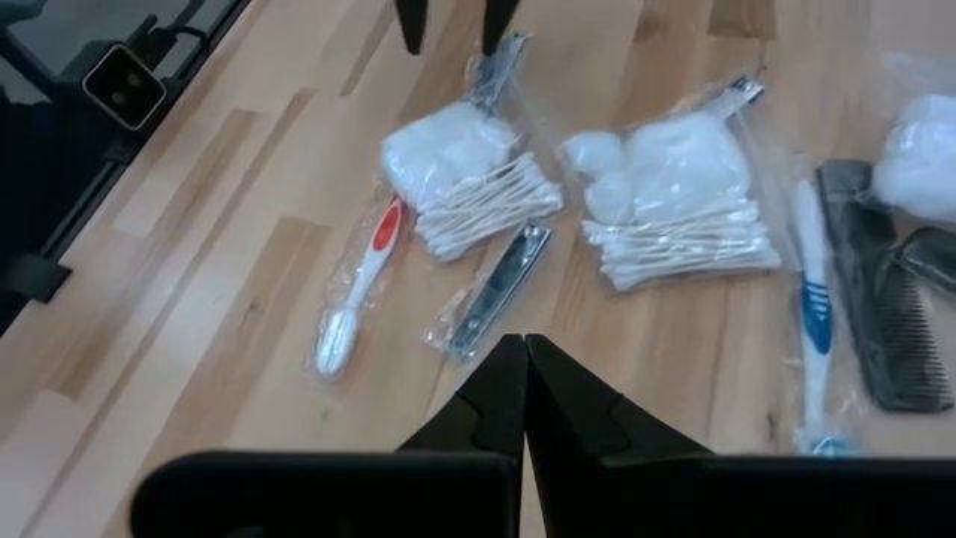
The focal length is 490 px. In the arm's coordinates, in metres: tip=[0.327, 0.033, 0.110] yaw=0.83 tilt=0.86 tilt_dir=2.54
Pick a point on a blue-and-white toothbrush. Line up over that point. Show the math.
Blue-and-white toothbrush: pixel (822, 443)
Going straight down, the gripper lands at: (545, 440)
Error right in the image: about 0.112 m
Error up in the image: about -0.004 m
Image right, in the arm's axes = (cos(yaw), sin(yaw)) = (cos(0.83), sin(0.83)) = (0.675, 0.738)
Image up, in the arm's axes = (-sin(yaw), cos(yaw)) = (-0.738, 0.675)
Move = error right * image right + error up * image up = 0.112 * (0.675, 0.738) + (-0.004) * (-0.738, 0.675) = (0.079, 0.080) m
New position = tip + move = (0.327, 0.033) + (0.079, 0.080) = (0.406, 0.113) m
Length of the move = sqrt(0.079^2 + 0.080^2) = 0.112 m
Lined up to begin with (within 0.02 m)? 0.112 >= 0.02, so no
